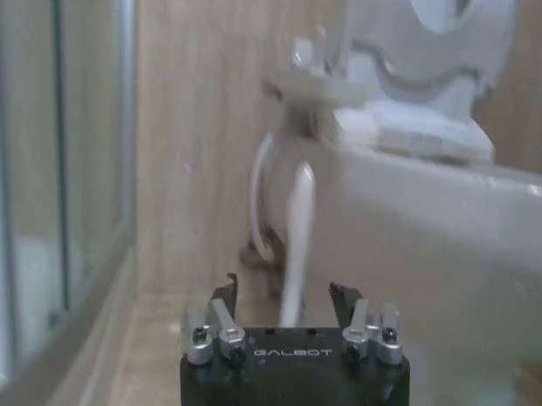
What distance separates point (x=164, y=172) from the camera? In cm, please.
71.2 cm from the camera.
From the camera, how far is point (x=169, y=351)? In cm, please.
51.3 cm.
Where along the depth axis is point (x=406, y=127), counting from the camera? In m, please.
That's 0.544 m.
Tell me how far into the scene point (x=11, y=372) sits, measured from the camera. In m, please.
I'd estimate 0.280 m.
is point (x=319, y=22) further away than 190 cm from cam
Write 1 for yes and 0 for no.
0
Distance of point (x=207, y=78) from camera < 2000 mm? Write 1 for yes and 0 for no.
1
